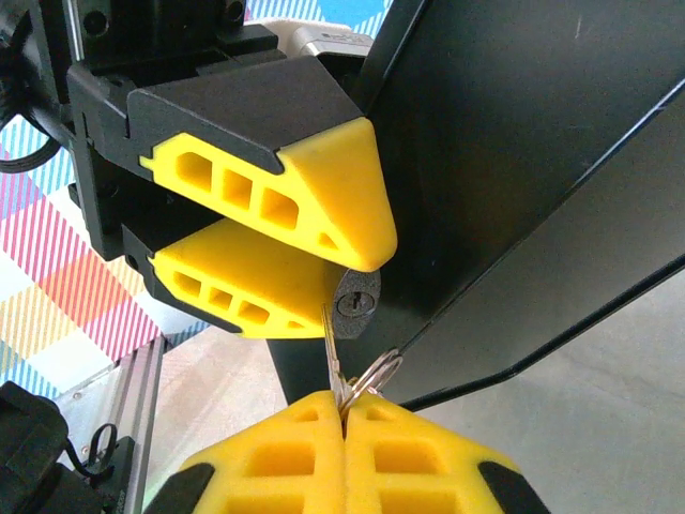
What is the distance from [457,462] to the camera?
6.3 cm

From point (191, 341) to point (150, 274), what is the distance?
1.580 feet

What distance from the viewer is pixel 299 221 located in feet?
0.341

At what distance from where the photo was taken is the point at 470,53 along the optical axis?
102mm

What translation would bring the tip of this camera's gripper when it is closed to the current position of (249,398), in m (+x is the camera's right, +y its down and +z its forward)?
(-0.090, 0.106, 0.329)

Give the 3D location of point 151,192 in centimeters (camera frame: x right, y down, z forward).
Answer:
(-6.1, -2.2, 13.8)

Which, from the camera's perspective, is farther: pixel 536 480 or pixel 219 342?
pixel 219 342

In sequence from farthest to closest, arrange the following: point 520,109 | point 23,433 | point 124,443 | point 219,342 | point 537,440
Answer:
1. point 219,342
2. point 124,443
3. point 23,433
4. point 537,440
5. point 520,109

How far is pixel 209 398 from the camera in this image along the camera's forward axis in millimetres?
453

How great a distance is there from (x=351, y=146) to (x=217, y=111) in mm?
33

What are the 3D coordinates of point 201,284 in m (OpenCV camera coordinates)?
(-0.043, 0.008, 0.133)

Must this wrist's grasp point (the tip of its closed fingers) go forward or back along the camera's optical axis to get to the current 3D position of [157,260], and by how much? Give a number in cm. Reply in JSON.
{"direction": "forward", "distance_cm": 3.9}

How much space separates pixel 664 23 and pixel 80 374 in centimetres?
75.1

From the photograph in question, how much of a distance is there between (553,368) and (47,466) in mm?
380

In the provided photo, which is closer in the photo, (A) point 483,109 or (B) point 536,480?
(A) point 483,109

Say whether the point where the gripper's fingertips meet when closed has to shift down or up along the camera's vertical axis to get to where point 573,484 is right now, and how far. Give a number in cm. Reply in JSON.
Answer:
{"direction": "down", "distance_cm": 8.9}

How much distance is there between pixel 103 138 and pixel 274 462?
8.9cm

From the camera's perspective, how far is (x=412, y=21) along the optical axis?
0.111 meters

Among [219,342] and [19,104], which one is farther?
[219,342]

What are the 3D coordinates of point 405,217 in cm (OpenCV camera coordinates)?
(2.1, -1.3, 13.2)

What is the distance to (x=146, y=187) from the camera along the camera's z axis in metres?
0.135

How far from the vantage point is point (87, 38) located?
0.103m

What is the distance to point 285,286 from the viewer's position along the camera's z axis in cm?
13.2

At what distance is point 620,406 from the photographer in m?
0.252

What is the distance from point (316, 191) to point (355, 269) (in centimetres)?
2.4

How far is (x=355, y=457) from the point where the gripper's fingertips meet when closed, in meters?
0.029

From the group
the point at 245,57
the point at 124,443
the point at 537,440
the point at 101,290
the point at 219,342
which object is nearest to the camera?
the point at 245,57
